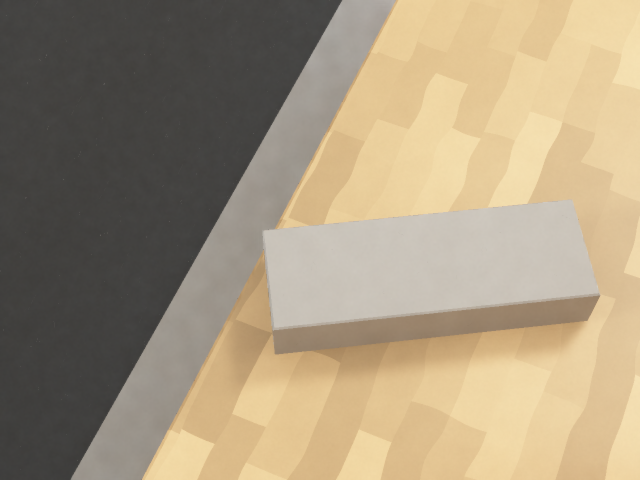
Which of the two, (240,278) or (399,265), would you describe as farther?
(240,278)

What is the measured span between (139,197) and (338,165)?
68.7cm

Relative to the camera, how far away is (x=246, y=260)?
1534mm

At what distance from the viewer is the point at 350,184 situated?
1.946 feet

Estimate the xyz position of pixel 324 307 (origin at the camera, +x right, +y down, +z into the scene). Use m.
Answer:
(0.002, 0.034, 0.518)

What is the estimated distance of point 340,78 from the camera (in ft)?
5.626

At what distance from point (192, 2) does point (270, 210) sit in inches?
17.91

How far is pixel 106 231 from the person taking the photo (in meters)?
1.190

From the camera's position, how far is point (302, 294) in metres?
0.522

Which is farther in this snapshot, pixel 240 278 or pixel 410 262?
pixel 240 278

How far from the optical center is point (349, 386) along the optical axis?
20.82 inches

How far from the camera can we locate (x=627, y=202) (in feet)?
1.927

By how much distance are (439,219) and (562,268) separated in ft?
0.224

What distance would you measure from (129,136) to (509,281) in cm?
71.9

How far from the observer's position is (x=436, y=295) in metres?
0.521

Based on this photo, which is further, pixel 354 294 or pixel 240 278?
pixel 240 278

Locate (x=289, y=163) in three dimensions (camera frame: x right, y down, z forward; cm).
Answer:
(-4.8, -12.1, 162.5)

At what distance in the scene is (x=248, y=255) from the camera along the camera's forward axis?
1.539 m

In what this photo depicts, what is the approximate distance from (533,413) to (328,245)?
135 mm

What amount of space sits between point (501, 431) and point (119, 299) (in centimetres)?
85.9

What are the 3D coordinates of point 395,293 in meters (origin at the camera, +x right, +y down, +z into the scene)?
(0.038, 0.027, 0.522)
